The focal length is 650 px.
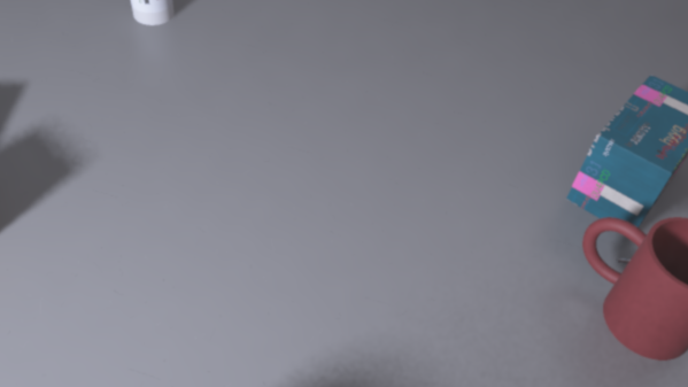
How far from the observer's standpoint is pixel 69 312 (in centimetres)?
45.3

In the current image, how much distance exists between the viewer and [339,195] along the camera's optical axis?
1.792 feet

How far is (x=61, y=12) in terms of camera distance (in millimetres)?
699

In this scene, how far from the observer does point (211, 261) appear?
0.491 m

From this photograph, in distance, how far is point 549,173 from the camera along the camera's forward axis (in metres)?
0.583

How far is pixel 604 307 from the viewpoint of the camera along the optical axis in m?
0.484

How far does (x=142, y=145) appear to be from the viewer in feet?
1.870

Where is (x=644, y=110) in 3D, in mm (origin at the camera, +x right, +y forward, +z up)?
(249, 532, 68)

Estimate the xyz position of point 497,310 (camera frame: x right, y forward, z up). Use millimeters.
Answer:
(114, 480, -87)

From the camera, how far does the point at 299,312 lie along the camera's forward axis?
0.466 metres

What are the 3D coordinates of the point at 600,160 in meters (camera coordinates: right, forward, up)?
(0.206, 0.517, 0.027)

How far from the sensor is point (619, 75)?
69.6 cm
